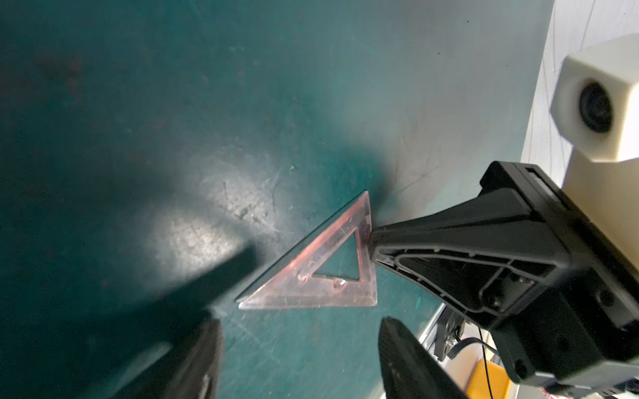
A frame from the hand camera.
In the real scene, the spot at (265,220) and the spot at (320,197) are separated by three centimetres, point to point.
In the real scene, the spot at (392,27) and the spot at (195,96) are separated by eleven centimetres, point to point.
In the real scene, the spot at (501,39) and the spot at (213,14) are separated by thirty centimetres, point to point.
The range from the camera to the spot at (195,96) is seven centimetres.
